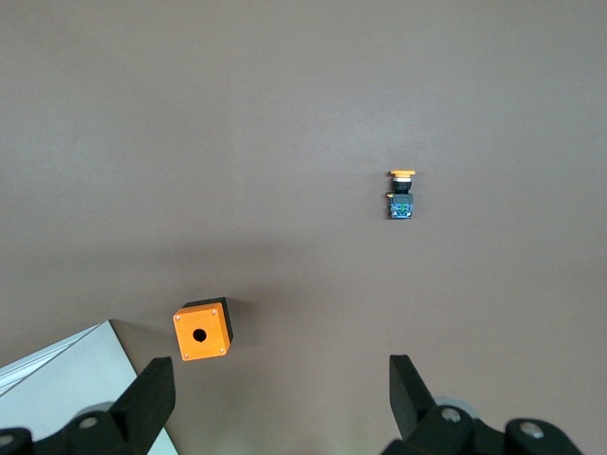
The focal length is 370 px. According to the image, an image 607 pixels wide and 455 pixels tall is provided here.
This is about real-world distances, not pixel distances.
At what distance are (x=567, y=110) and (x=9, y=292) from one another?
3.239ft

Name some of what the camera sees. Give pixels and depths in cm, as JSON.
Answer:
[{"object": "orange-yellow cap", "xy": [403, 173], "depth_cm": 57.6}]

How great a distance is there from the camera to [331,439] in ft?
2.19

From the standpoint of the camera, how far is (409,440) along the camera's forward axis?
0.09 meters

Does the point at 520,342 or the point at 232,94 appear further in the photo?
the point at 520,342

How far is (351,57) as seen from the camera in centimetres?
57.7

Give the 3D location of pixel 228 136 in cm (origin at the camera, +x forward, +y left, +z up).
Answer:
(59.7, 12.6, 15.1)

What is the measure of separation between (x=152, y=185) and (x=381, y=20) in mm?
453

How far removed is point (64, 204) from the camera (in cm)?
61.3

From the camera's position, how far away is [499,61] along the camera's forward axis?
1.890 ft

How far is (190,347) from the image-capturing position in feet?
1.90

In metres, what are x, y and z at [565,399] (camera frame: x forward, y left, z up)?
(0.653, -0.467, -0.306)

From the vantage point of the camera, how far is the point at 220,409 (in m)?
0.66

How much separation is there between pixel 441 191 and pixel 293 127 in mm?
265

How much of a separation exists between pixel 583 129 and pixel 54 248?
90.3cm

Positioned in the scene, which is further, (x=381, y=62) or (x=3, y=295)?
(x=3, y=295)

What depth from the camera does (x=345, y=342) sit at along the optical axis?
64.2 cm
